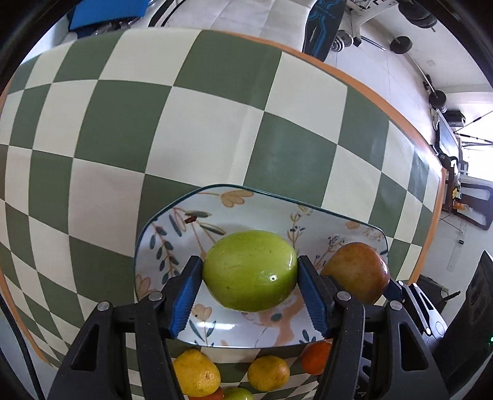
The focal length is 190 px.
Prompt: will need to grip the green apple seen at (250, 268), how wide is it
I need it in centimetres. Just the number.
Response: 5.8

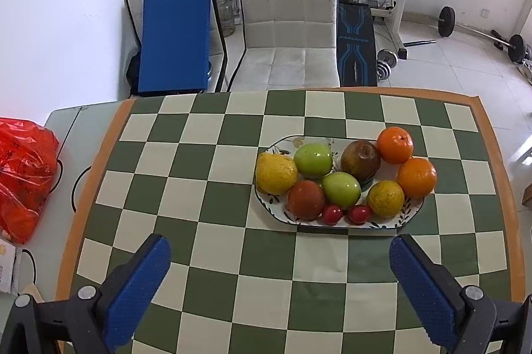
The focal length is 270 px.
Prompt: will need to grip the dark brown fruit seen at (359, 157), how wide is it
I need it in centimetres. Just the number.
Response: 6.1

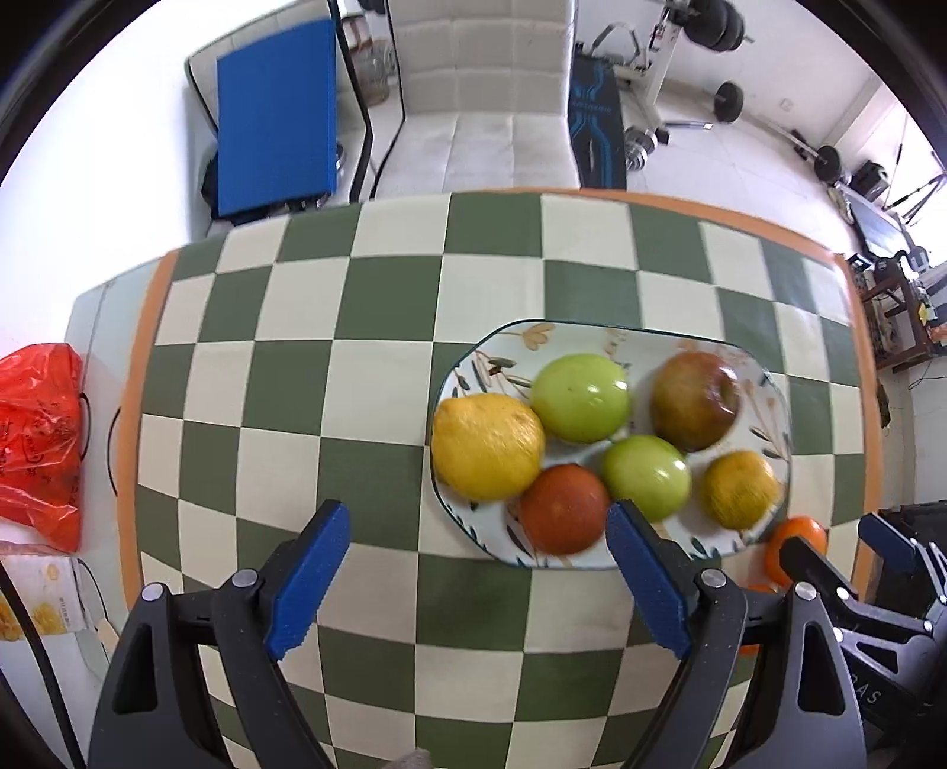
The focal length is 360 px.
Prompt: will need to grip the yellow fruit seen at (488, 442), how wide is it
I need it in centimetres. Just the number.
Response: 5.9

